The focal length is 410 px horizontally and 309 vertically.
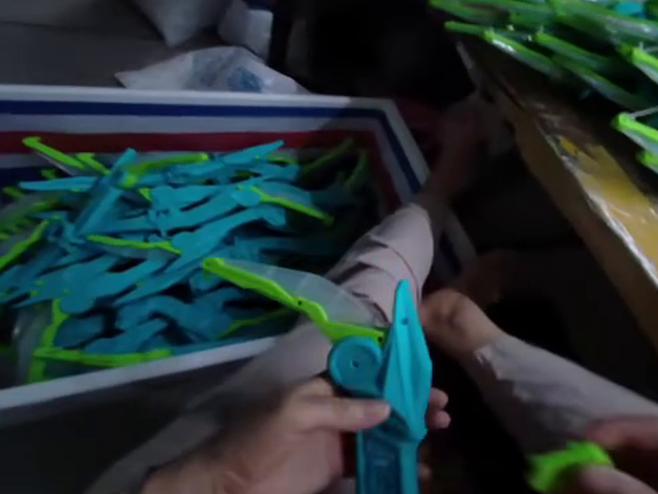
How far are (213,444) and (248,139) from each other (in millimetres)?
777

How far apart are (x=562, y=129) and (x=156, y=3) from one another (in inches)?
61.56

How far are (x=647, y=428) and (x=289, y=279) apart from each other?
0.260 m

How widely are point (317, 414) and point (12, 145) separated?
0.903 meters

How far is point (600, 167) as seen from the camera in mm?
461

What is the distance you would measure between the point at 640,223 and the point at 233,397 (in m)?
0.464

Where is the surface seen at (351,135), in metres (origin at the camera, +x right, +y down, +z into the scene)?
(0.055, -0.377, 1.017)

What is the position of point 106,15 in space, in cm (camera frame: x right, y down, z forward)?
(-80.4, -111.1, 146.6)

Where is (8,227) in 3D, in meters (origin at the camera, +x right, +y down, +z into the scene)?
(-0.616, -0.067, 0.948)

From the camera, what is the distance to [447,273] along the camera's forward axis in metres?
0.735

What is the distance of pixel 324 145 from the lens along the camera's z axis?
981 millimetres

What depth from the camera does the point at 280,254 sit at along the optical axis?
92.7 centimetres

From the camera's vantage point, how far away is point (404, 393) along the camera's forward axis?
30.6cm

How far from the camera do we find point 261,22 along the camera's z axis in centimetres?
116.3

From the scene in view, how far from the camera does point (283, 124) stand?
890mm

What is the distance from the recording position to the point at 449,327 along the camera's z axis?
54.4cm

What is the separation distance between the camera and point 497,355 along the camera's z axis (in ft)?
1.576
